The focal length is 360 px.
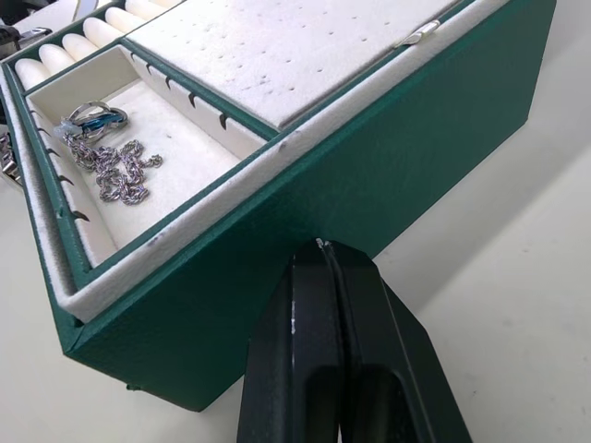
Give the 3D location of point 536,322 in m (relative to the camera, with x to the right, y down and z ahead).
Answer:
(0.069, 0.028, 0.101)

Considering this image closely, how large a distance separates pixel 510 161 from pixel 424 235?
0.153 ft

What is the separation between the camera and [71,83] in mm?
189

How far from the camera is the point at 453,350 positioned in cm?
10.2

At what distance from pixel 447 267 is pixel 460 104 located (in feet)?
0.169

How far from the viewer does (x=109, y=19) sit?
0.216 meters

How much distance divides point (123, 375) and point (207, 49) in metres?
0.122

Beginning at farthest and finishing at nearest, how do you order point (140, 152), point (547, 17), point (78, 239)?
point (140, 152) → point (547, 17) → point (78, 239)

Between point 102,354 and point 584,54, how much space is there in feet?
0.695

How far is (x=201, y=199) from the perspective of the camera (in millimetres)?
76

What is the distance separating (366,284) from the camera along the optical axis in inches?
2.77

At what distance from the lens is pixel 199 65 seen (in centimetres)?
13.8

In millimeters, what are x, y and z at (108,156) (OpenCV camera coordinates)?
(-89, -31, 171)

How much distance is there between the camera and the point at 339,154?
0.284 feet

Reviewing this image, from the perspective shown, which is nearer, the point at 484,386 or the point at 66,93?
the point at 484,386

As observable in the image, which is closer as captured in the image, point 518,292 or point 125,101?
point 518,292

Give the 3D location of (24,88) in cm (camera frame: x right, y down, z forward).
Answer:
(-14.4, -7.1, 19.1)

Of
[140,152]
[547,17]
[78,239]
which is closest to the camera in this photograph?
[78,239]

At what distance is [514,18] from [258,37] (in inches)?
3.29

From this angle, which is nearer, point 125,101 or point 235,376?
point 235,376

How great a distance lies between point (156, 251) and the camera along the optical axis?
0.074 meters

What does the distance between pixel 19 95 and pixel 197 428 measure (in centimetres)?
18.0

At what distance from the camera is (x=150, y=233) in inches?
2.94
